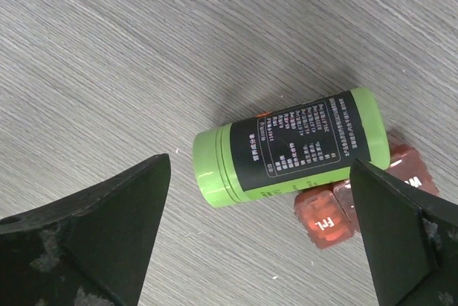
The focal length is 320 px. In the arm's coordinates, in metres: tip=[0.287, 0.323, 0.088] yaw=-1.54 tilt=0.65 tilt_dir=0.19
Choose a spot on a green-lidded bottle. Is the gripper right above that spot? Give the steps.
Green-lidded bottle: pixel (286, 151)
Going straight down, the gripper lands at: (263, 147)
Error right in the image ≈ 0.012 m
Error up in the image ≈ -0.001 m
Image right, in the arm's axes = (cos(yaw), sin(yaw)) = (cos(-1.54), sin(-1.54)) = (0.031, -1.000)
Image up, in the arm's axes = (-sin(yaw), cos(yaw)) = (1.000, 0.031)
Move = error right * image right + error up * image up = 0.012 * (0.031, -1.000) + (-0.001) * (1.000, 0.031) = (-0.001, -0.012) m
New position = tip + move = (0.287, 0.323) + (-0.001, -0.012) = (0.286, 0.311) m
Distance to move = sqrt((-0.001)^2 + (-0.012)^2) = 0.012 m
Lined up (within 0.02 m)? 0.012 < 0.02, so yes
